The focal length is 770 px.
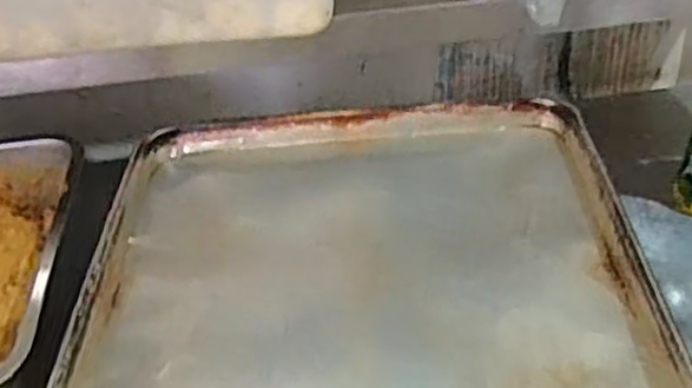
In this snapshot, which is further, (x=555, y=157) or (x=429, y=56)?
(x=429, y=56)

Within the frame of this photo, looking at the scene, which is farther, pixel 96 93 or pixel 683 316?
pixel 96 93

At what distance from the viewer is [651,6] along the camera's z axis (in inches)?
41.33

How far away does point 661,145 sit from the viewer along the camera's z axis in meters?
1.003

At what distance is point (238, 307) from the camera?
57.0 cm

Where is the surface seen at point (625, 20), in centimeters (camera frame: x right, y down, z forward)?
(39.3, -24.4, 105.9)

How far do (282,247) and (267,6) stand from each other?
0.201 meters

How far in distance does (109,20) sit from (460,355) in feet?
1.259

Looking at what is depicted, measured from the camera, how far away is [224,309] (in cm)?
56.9

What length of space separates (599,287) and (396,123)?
25.3cm

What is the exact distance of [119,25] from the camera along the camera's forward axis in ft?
2.088

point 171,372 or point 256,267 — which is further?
point 256,267

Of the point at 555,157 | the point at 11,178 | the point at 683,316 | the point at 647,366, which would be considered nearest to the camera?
the point at 647,366

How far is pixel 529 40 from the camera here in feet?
3.541

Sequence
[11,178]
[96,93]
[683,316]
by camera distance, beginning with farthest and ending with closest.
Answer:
[96,93]
[11,178]
[683,316]

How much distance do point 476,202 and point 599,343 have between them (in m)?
0.177

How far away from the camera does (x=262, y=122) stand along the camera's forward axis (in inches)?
28.67

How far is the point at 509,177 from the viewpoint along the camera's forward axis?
0.677 m

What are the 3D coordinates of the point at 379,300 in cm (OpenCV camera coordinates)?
(2.5, 7.8, 56.4)

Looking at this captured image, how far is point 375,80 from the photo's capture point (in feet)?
3.542

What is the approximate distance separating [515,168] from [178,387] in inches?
13.64

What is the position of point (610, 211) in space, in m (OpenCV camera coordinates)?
(0.209, 0.014, 0.598)

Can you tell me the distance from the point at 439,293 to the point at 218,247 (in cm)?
18.5
